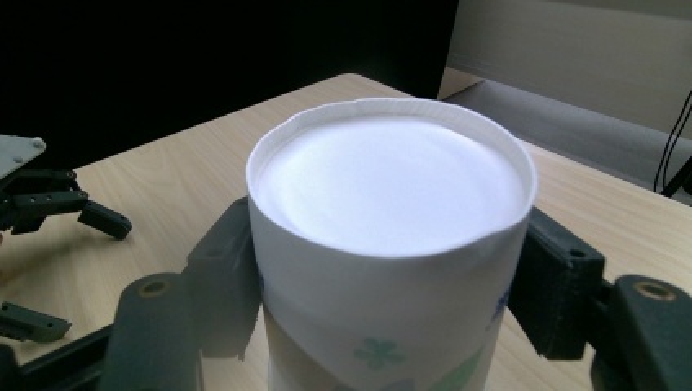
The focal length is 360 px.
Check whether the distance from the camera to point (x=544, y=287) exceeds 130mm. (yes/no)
no
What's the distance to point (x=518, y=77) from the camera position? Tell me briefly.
Looks like 1478mm.
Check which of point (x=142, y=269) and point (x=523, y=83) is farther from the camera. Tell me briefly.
That would be point (x=523, y=83).
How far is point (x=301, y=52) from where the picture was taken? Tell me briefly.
About 885mm from the camera.
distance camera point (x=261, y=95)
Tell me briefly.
The camera is 861mm from point (x=261, y=95).
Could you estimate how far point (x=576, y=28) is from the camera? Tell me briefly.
Approximately 1238mm.
